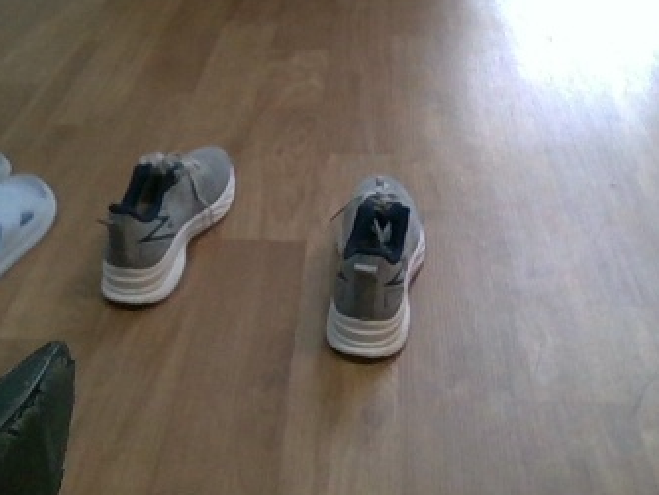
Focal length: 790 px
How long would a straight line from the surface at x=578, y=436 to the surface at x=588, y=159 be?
0.485m

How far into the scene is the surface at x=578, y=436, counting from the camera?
0.709m

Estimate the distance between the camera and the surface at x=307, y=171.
1.054m

